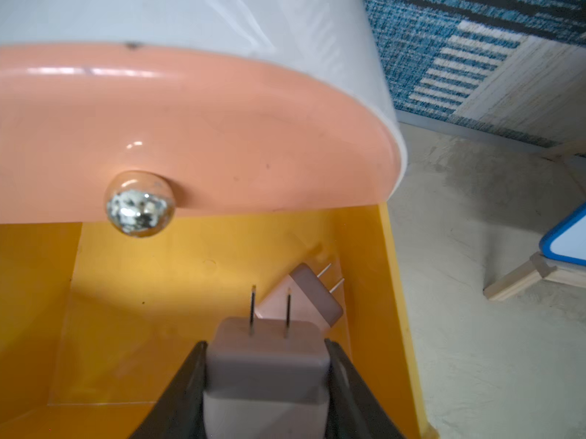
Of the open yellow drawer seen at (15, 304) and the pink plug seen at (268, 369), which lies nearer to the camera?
the pink plug

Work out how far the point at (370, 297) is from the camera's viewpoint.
roughly 14.8 centimeters

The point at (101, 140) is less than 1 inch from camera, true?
nope

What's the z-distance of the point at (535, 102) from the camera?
roughly 35.5 centimeters

